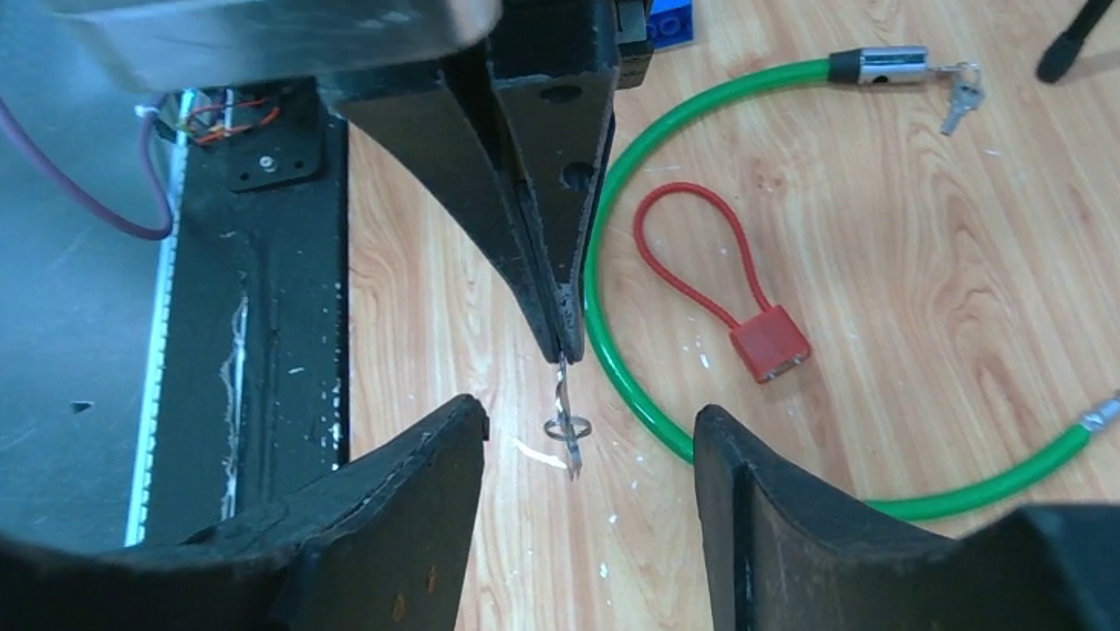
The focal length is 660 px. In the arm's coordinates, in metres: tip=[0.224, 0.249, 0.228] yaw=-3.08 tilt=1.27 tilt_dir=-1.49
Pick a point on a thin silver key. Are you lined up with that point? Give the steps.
Thin silver key: pixel (969, 94)
Going straight down, the gripper lands at: (637, 521)
Gap right in the picture ≈ 0.214 m
Gap up in the picture ≈ 0.255 m
Picture right, in the arm's axes = (cos(yaw), sin(yaw)) = (cos(-3.08), sin(-3.08)) = (-0.998, -0.062)
Picture up, in the arm's axes = (-sin(yaw), cos(yaw)) = (0.062, -0.998)
Move = gap right · picture right + gap up · picture up = 0.214 · (-0.998, -0.062) + 0.255 · (0.062, -0.998) = (-0.198, -0.268) m
Goal = tip + move = (0.224, 0.249) + (-0.198, -0.268) = (0.026, -0.019) m
Length of the move = √((-0.198)² + (-0.268)²) = 0.333 m
Lined up (within 0.02 m)? 0.333 ≥ 0.02, so no
